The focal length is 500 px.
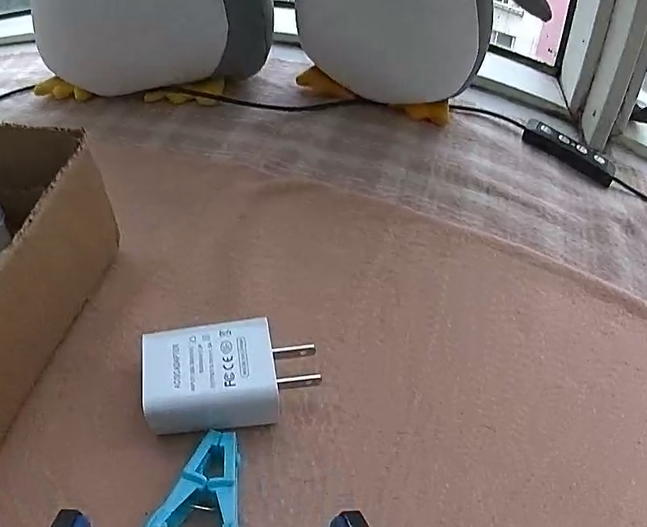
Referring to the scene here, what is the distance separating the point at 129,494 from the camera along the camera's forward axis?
0.152 metres

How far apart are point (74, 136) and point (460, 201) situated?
7.81 inches

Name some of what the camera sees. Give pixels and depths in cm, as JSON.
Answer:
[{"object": "blue clothespin", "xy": [198, 496], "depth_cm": 14.7}, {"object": "white wall charger", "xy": [210, 384], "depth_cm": 16.1}]

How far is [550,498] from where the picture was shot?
0.166 meters

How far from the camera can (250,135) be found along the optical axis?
304 millimetres

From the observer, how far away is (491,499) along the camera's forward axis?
164 millimetres

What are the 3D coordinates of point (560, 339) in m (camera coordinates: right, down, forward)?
(0.113, 0.028, 0.217)

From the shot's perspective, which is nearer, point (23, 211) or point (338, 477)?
point (338, 477)

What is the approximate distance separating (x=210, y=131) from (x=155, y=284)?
130 millimetres

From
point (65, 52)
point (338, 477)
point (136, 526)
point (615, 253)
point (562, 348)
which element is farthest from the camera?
point (65, 52)

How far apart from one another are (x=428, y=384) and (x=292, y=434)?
0.059 metres

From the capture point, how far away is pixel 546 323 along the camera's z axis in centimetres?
22.2

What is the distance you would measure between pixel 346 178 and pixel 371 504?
17.6 centimetres

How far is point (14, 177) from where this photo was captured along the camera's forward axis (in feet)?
0.696

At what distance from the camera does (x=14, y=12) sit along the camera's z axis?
0.454 m

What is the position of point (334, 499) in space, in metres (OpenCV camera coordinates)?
(0.006, 0.080, 0.159)

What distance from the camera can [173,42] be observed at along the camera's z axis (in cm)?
29.7

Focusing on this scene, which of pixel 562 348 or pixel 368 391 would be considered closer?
pixel 368 391
